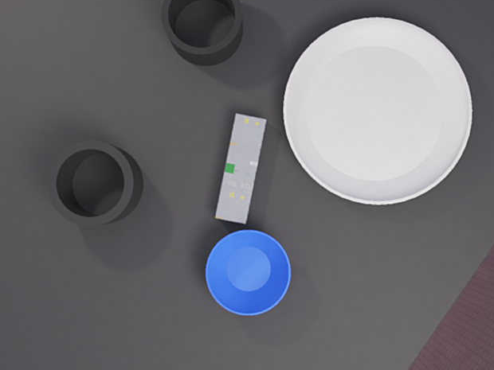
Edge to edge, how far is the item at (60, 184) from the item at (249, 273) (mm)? 107 millimetres
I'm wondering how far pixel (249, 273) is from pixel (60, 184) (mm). 242 millimetres
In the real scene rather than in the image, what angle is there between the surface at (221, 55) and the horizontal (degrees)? 90 deg
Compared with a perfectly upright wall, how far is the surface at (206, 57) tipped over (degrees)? 1 deg
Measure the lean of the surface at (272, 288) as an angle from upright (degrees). 38 deg
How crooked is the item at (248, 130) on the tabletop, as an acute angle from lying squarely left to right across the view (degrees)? 79 deg
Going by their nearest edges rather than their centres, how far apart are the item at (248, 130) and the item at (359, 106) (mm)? 21 millimetres
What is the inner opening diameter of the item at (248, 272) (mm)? 93 millimetres
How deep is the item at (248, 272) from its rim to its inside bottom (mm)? 29 millimetres
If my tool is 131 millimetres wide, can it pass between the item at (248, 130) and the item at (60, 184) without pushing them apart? no
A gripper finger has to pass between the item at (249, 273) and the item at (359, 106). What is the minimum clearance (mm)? 83 millimetres
